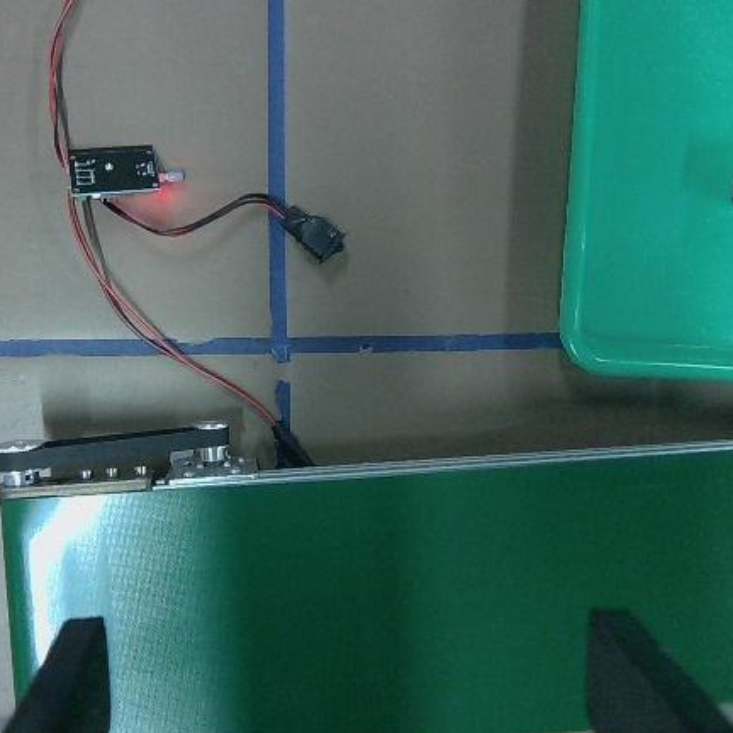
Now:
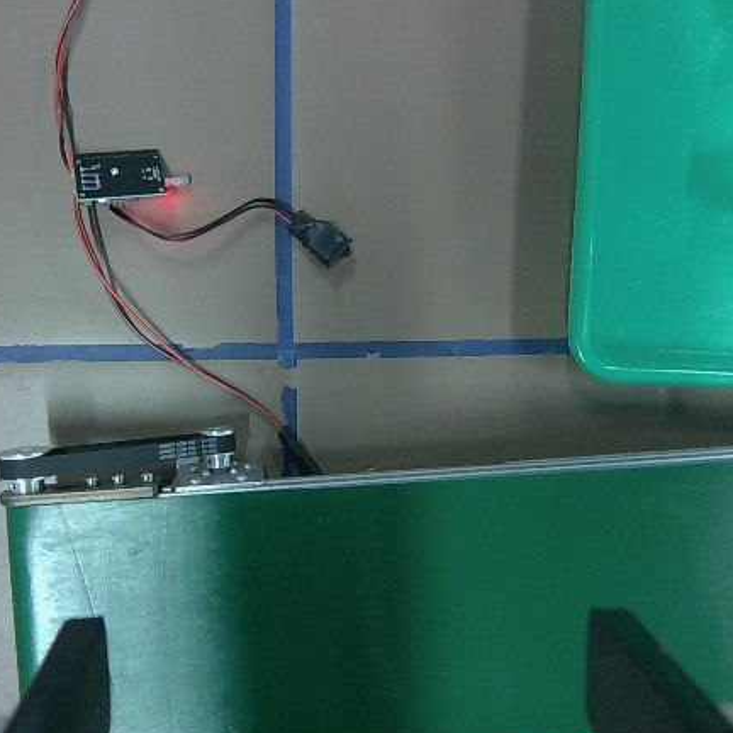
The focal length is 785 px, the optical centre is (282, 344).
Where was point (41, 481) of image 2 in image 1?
[36, 473]
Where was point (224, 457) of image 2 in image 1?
[218, 450]
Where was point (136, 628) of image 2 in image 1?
[134, 625]
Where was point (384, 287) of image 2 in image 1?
[377, 282]
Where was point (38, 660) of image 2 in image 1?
[35, 657]
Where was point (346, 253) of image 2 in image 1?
[340, 249]
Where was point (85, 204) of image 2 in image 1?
[80, 199]
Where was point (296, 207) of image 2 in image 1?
[289, 203]
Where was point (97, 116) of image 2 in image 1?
[91, 112]
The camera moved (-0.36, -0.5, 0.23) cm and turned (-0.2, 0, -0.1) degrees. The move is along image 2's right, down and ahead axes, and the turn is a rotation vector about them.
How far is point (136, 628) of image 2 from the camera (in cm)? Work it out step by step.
Same point in image 1: (134, 625)
Lens distortion: small
With the camera's turn undone = (134, 625) rotated by (0.2, 0, 0.1) degrees = (134, 622)
Shift in y = 622 - 628 = -6 px, too small to triangulate
Depth by eye ~ 40.4 cm
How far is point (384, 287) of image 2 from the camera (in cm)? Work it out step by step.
Same point in image 1: (377, 282)
Lens distortion: small
With the camera's turn undone = (377, 282) rotated by (0.2, 0, 0.1) degrees = (377, 279)
Shift in y = 279 - 287 = -8 px, too small to triangulate
Depth by eye ~ 48.3 cm
